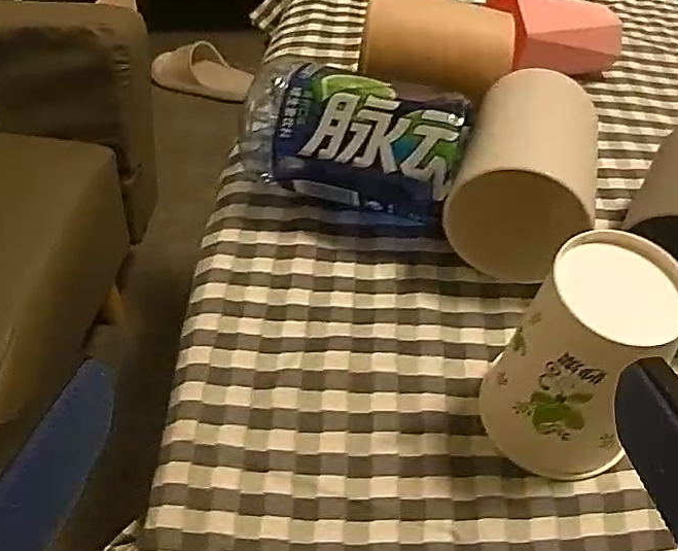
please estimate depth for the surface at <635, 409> 10.2 centimeters
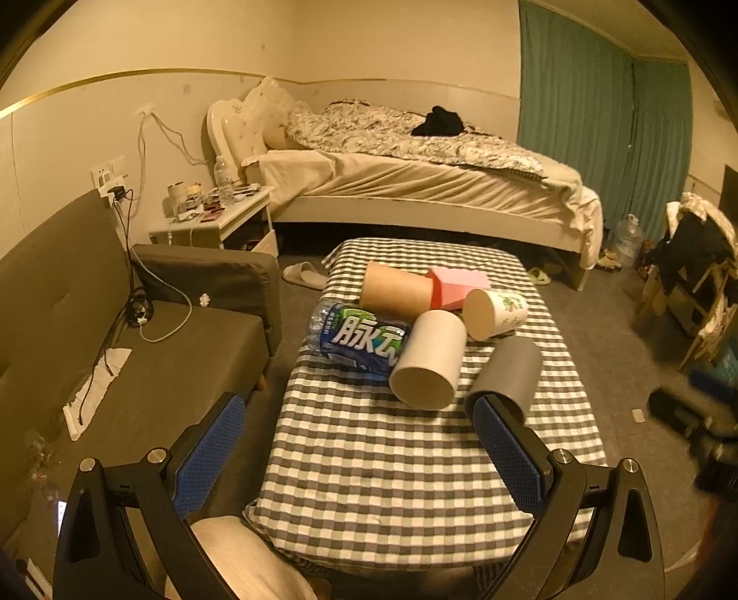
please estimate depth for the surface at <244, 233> 124.9 centimeters
